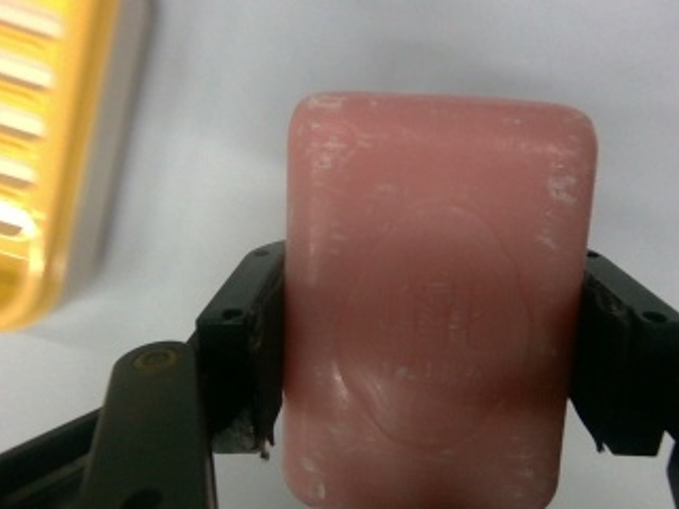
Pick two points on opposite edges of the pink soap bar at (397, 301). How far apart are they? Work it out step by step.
Physical size ~ 4.4 cm
Edges: (288, 299), (576, 306)
Size in the image = sqrt((576 - 288)**2 + (306 - 299)**2) = 288 px
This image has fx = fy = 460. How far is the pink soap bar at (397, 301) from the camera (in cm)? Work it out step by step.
Depth = focal length * physical size / size in the image = 460 * 4.4 / 288 = 7.0 cm
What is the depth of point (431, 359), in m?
0.069
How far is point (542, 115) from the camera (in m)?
0.066
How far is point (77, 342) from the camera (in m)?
0.184
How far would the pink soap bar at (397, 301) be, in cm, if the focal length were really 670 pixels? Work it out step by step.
Depth = focal length * physical size / size in the image = 670 * 4.4 / 288 = 10.2 cm
